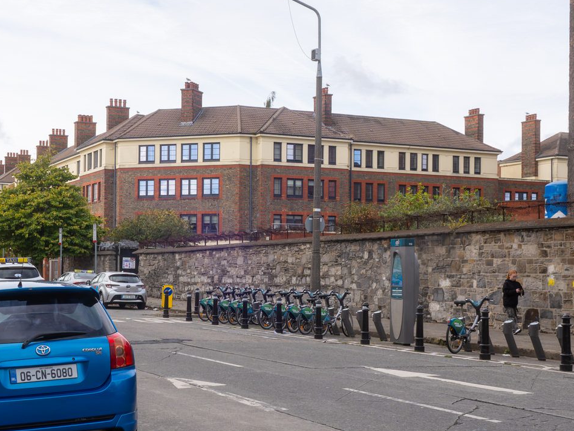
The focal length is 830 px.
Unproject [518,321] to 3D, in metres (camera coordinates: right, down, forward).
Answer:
(5.86, 2.70, 21.24)

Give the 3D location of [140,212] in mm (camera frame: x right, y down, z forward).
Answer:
(-12412, -242, 69507)

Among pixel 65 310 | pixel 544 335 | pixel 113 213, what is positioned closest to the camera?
pixel 65 310

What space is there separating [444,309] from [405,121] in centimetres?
5829

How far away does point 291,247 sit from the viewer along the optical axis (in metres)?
33.2

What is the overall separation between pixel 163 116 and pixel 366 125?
18.8m

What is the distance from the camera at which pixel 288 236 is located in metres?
36.8

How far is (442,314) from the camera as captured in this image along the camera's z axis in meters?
24.4

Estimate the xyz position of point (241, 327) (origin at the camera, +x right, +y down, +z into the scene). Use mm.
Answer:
(-1347, 3335, 24480)

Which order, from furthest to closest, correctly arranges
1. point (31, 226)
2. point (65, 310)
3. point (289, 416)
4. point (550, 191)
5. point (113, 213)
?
1. point (113, 213)
2. point (31, 226)
3. point (550, 191)
4. point (289, 416)
5. point (65, 310)

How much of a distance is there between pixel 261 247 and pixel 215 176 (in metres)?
34.7

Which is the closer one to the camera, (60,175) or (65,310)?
(65,310)

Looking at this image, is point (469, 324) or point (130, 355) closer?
point (130, 355)

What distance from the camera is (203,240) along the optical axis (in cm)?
4269

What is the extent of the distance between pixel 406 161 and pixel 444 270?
53220 millimetres

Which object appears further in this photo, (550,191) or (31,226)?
(31,226)

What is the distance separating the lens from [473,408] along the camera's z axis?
31.1ft

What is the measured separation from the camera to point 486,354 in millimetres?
15752

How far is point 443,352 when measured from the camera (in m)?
17.3

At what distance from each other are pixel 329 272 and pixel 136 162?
145ft

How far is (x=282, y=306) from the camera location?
23.1 meters

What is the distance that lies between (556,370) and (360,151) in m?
61.3

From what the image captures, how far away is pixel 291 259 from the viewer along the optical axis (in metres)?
33.1
